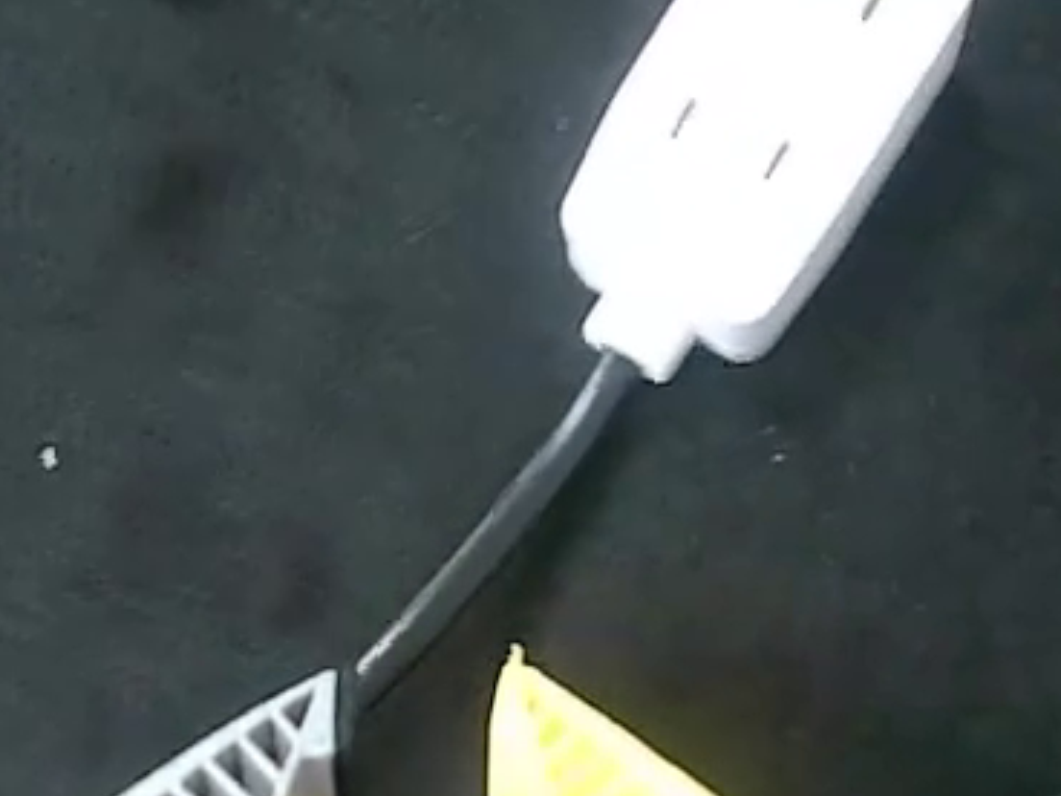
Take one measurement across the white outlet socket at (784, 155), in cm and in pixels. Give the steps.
Real size ≈ 3.2 cm
Endpoints: (635, 64), (866, 206)
Size in pixels = √((866 − 635)² + (206 − 64)²) = 271 px
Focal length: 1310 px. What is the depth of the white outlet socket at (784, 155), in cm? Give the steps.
Distance from the camera = focal length × real size / size in pixels = 1310 × 3.2 / 271 = 15.5 cm
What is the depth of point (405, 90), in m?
0.186
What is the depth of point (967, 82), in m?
0.168
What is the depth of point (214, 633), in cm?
17.3
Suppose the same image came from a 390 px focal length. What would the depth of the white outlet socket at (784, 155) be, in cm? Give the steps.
Distance from the camera = focal length × real size / size in pixels = 390 × 3.2 / 271 = 4.6 cm
